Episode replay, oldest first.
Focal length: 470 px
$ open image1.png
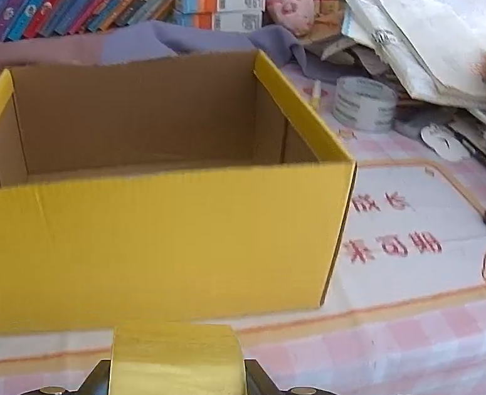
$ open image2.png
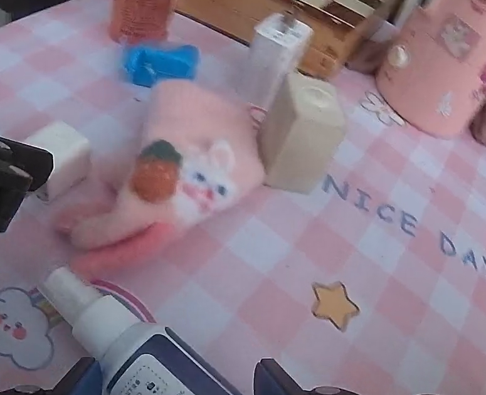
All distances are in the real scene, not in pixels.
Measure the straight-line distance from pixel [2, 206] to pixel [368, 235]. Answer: 19.5 centimeters
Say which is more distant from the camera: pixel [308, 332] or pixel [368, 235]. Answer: pixel [368, 235]
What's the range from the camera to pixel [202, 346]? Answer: 18.8 centimeters
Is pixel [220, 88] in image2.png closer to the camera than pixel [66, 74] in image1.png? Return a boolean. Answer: true
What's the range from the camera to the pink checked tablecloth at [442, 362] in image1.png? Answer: 31.2 centimeters
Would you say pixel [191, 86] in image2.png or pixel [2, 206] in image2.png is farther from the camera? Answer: pixel [191, 86] in image2.png
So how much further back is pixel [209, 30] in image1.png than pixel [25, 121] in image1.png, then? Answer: 33.7 centimeters
